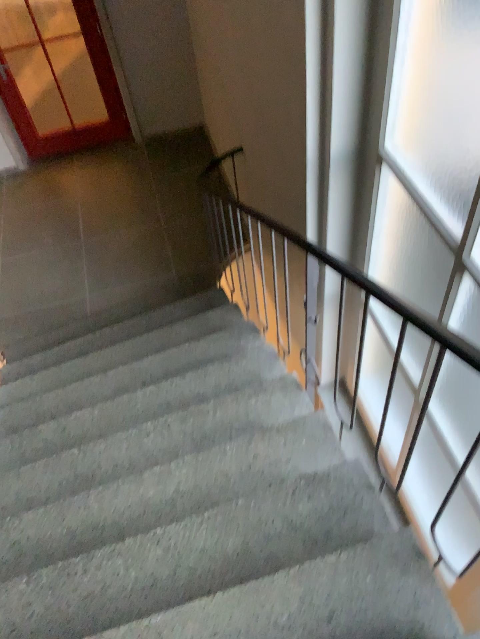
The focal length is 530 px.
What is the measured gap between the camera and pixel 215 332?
10.1 feet

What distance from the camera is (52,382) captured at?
10.2 ft

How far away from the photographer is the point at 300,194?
106 inches

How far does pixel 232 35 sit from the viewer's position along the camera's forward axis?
121 inches

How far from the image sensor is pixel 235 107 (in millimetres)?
3605

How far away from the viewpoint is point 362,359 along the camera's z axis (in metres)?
2.19

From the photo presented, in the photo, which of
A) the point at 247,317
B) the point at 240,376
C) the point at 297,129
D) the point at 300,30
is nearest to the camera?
the point at 300,30

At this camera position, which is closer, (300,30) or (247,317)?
(300,30)

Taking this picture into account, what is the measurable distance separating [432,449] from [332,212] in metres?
1.12

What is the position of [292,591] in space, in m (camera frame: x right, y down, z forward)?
(0.15, 0.80, 1.52)

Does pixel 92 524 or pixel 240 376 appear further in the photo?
pixel 240 376

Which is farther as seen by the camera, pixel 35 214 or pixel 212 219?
pixel 35 214

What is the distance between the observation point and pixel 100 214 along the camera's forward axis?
15.9 ft

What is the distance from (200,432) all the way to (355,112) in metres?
1.48

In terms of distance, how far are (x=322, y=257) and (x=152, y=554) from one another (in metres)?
1.36

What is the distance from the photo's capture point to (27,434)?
2.70m

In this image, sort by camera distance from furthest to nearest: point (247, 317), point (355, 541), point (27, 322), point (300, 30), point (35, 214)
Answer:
1. point (35, 214)
2. point (27, 322)
3. point (247, 317)
4. point (300, 30)
5. point (355, 541)

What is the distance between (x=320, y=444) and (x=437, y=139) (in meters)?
1.20

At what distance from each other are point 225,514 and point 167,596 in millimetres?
341

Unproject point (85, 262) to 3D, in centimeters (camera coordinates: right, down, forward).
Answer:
(-130, -43, 448)

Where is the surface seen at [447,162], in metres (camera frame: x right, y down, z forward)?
(0.69, -0.50, 1.75)

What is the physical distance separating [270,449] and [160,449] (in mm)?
466

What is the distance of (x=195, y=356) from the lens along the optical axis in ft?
9.40
